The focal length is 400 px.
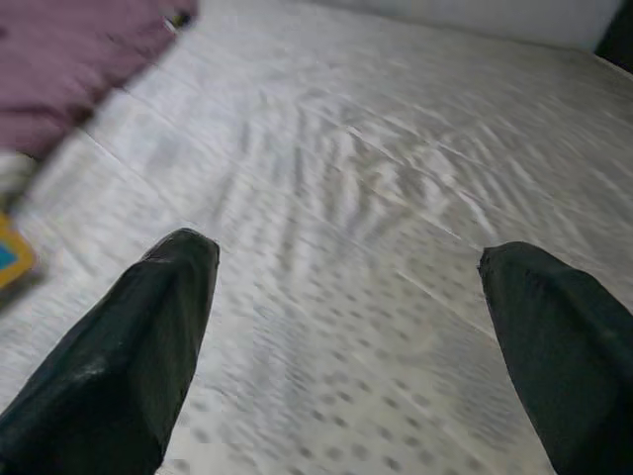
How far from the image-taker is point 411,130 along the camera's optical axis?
0.627 meters

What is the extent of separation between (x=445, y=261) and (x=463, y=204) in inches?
4.77

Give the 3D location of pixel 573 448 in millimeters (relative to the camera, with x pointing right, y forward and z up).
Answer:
(44, 69, -36)

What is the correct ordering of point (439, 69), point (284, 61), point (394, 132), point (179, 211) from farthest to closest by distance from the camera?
point (439, 69), point (284, 61), point (394, 132), point (179, 211)

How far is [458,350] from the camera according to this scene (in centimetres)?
31.4

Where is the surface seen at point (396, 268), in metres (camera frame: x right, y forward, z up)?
(0.074, 0.374, -0.032)

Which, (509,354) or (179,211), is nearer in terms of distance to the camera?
(509,354)

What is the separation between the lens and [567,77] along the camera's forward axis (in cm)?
107.2

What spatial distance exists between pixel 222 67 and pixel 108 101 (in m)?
0.228

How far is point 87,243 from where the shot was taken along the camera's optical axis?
32.8cm

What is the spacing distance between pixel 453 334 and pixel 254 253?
0.180 m

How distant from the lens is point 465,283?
14.73 inches

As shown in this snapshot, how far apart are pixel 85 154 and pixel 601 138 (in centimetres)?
85.6

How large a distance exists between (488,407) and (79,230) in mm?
348

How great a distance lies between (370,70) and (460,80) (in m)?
0.216

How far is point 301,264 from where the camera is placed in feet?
1.171

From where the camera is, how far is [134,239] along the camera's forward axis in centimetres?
34.2

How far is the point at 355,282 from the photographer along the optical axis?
0.351 meters

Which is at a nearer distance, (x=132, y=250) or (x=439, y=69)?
(x=132, y=250)

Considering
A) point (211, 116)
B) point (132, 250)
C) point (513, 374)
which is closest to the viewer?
point (513, 374)

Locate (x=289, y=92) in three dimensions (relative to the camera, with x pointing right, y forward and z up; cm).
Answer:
(-4.4, 65.7, 23.1)

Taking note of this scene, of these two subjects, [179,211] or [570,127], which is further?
[570,127]

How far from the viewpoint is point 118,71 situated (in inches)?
22.51
